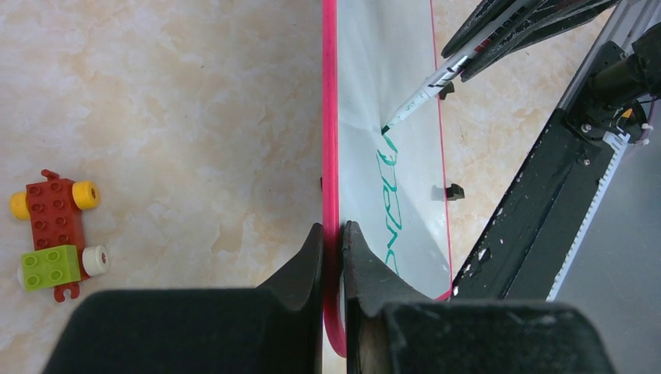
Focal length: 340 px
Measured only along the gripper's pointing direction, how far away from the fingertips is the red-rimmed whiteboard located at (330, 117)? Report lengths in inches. About 1.5 inches.
